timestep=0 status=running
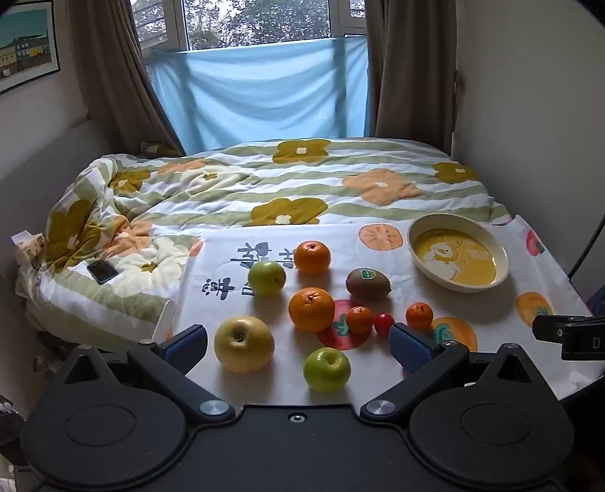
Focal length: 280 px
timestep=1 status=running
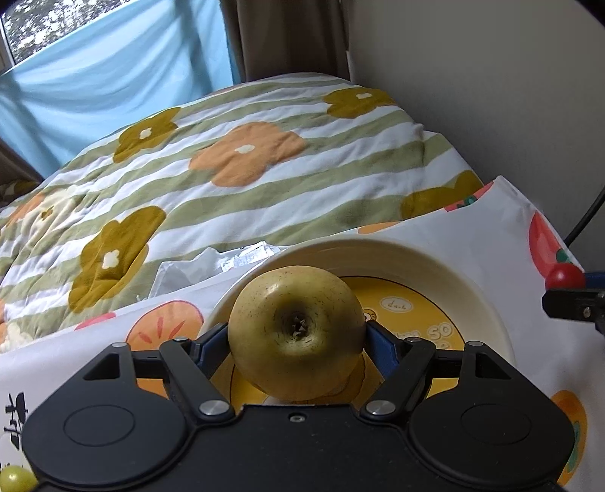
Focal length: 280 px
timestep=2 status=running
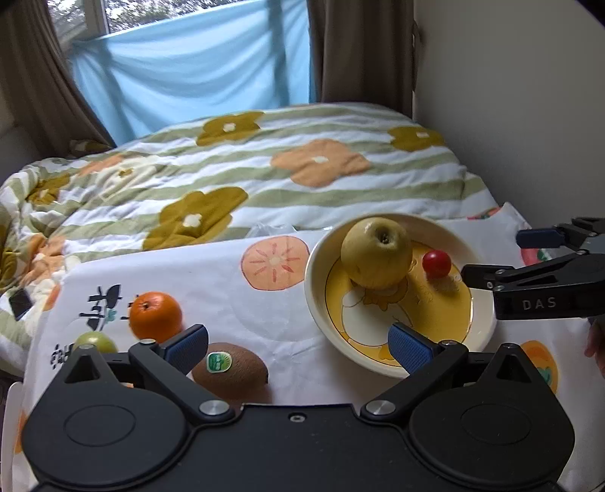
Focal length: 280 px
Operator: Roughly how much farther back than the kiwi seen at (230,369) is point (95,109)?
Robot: 90.6 cm
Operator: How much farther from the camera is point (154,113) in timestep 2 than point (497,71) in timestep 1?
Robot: 79.3 cm
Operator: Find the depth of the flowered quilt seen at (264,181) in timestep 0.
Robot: 110.4 cm
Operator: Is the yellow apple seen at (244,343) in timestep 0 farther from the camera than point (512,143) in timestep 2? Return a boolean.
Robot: False
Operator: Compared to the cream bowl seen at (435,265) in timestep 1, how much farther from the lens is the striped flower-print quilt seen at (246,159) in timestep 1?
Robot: 45.1 cm
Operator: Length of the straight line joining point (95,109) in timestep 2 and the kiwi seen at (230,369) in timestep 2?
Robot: 171.0 cm
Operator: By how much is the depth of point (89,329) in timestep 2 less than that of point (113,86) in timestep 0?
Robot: 90.2 cm
